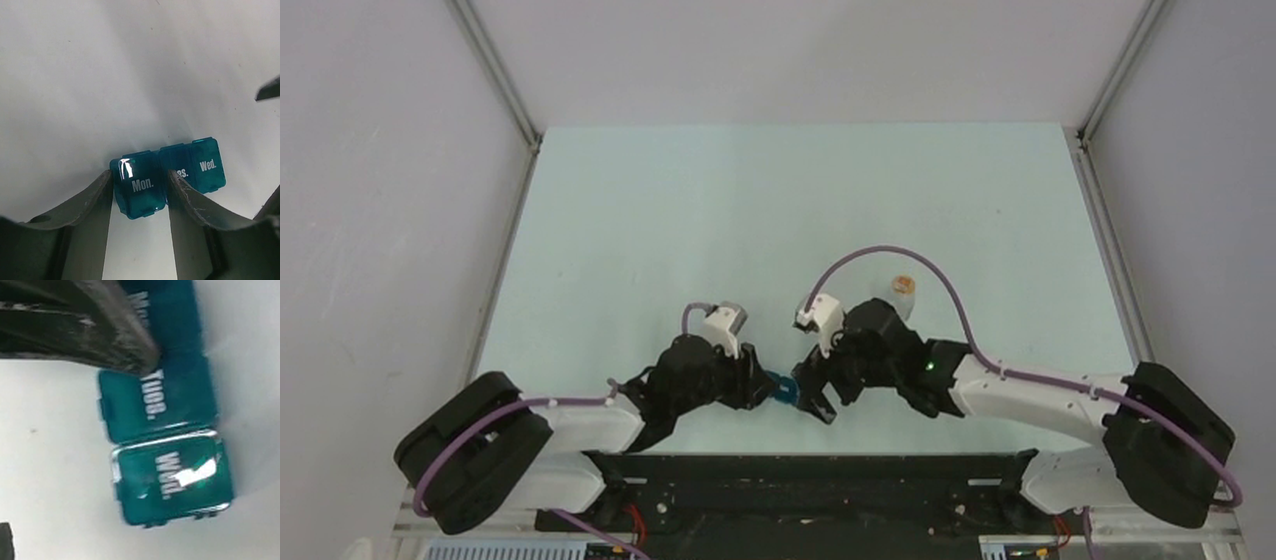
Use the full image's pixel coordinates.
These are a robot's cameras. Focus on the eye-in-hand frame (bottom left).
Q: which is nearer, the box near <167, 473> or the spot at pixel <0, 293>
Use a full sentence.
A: In the comparison between the box near <167, 473> and the spot at pixel <0, 293>, the closer to the camera is the spot at pixel <0, 293>.
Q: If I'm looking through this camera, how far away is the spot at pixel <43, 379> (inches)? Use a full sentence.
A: The depth of the spot at pixel <43, 379> is 9.2 inches.
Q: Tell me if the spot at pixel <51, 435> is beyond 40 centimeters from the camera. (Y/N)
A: N
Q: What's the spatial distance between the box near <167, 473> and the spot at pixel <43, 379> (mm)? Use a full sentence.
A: The 3D distance between the box near <167, 473> and the spot at pixel <43, 379> comes to 70 millimeters.
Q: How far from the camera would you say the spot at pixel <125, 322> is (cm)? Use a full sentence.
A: Looking through the camera, the spot at pixel <125, 322> is about 17.0 centimeters away.
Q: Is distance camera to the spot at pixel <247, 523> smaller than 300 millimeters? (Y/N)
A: Y
